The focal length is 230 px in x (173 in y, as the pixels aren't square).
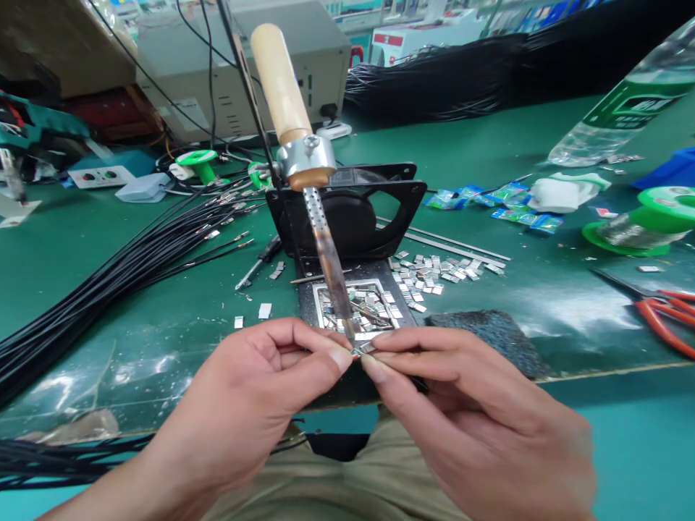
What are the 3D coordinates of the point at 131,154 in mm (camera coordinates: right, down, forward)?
(-457, -303, 389)

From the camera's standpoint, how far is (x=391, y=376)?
14.4 cm

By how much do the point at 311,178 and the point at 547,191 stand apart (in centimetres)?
35.4

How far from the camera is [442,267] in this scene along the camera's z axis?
0.935 feet

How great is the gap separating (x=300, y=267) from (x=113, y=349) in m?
0.23

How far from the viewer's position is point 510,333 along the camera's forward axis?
0.23 m

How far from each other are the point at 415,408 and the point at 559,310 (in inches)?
8.07

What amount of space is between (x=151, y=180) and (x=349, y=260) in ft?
1.39

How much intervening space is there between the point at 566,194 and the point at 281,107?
1.222 ft

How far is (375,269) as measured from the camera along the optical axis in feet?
0.87

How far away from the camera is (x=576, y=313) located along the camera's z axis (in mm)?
263

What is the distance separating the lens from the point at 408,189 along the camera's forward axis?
0.18 metres

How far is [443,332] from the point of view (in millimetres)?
160

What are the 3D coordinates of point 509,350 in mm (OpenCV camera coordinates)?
(123, 96, 218)

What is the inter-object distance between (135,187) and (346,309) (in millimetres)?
493

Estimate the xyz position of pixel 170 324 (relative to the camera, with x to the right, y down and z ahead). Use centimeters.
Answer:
(-19.2, 9.4, 20.8)

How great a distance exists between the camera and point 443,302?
0.839ft

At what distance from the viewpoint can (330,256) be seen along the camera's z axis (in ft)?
0.47
